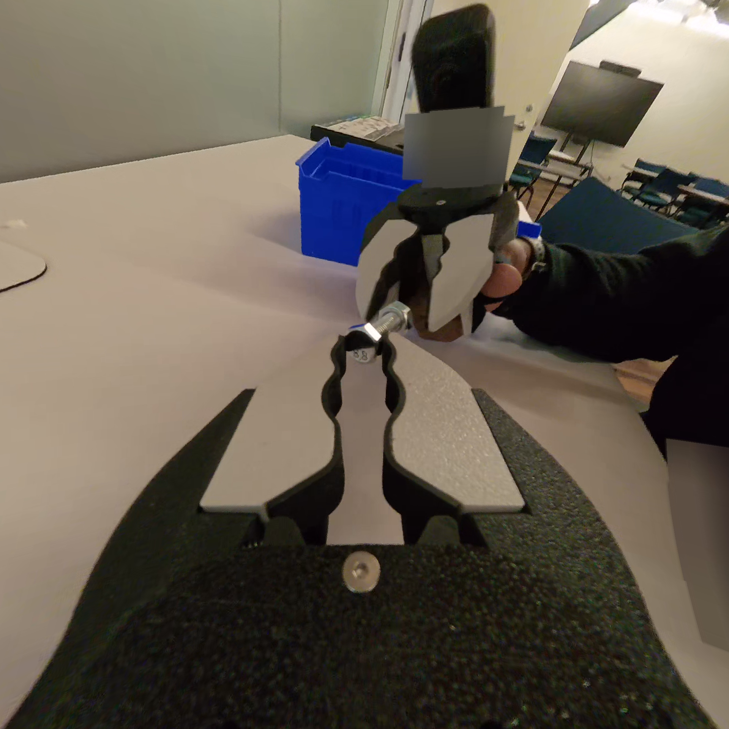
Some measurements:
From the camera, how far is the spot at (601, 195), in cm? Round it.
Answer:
approx. 78 centimeters
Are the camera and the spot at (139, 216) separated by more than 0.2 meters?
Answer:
yep
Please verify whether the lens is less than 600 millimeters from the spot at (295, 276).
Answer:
yep
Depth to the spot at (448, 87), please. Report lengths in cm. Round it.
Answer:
approx. 18 centimeters
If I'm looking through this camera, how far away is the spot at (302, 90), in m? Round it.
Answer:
approx. 0.96 meters
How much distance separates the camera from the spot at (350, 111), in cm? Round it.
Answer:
approx. 141 centimeters
